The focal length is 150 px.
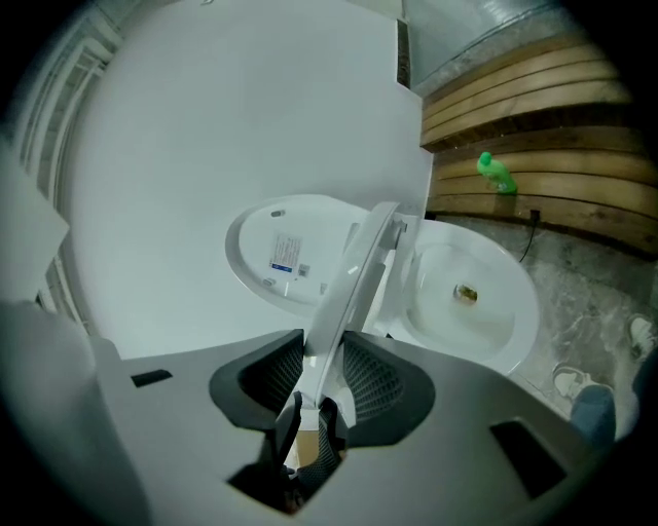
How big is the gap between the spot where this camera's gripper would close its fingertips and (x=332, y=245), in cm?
46.0

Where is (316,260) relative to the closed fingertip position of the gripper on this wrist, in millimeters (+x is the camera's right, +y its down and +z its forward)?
(-25, -52, 459)

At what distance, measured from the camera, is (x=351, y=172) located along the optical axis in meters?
0.585

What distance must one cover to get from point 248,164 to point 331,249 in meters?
0.446

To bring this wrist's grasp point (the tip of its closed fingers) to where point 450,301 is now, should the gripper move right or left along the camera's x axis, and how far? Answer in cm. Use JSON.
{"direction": "right", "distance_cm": 47.4}

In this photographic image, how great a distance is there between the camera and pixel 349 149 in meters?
0.556

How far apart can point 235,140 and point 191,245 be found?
1.461ft

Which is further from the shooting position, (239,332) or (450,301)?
(239,332)

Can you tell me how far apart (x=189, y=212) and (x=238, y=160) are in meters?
0.275

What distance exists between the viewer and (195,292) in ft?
1.832

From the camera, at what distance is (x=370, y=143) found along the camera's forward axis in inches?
22.20

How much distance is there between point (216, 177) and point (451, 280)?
0.950m

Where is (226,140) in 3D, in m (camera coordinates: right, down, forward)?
(-0.373, -0.457, 0.443)

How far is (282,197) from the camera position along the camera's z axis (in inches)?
19.14

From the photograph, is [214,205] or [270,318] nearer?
[214,205]

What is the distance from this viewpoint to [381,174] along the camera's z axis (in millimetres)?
612

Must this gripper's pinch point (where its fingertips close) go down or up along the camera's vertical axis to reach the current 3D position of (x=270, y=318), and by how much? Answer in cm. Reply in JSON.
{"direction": "down", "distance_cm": 21.4}

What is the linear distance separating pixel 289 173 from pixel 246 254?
13.82 inches

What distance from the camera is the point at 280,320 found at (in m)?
0.670

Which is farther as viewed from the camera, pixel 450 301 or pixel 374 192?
pixel 374 192

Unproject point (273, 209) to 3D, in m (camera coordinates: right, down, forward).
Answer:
(-0.180, -0.181, 0.520)

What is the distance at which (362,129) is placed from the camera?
1.774 ft

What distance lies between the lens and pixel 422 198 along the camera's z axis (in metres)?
0.684

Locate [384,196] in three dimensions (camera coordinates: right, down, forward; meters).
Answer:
(0.265, -0.285, 0.642)

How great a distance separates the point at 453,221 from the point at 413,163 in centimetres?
33.8
